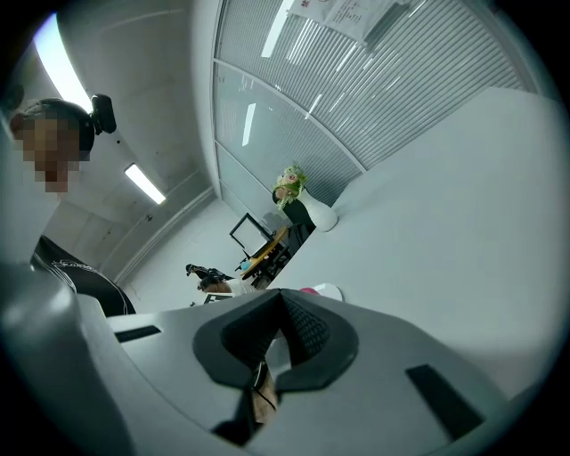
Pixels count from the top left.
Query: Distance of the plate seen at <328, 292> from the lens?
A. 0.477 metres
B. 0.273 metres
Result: B
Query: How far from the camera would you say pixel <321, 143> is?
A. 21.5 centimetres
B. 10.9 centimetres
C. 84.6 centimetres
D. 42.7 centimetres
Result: C
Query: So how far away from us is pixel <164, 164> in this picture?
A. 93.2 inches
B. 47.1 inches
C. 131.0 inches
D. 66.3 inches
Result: A
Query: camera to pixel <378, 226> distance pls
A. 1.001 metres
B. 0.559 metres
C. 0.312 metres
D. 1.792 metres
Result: C
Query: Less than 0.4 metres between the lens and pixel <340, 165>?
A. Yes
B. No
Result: B
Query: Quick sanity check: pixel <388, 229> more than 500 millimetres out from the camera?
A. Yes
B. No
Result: B
